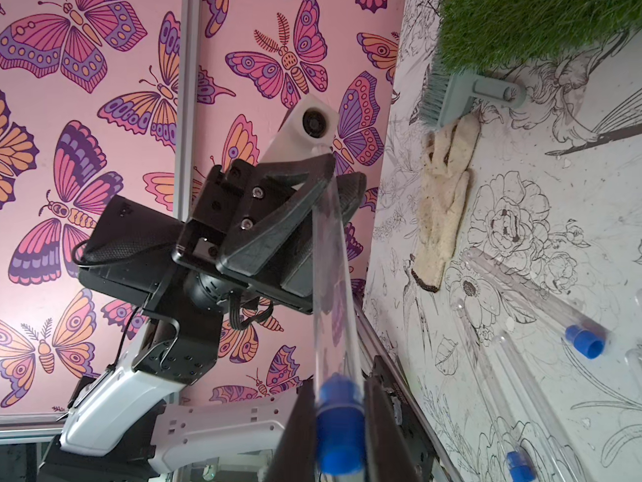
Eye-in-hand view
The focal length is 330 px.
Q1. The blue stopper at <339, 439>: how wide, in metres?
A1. 0.011 m.

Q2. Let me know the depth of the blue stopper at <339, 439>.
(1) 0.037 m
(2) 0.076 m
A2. 2

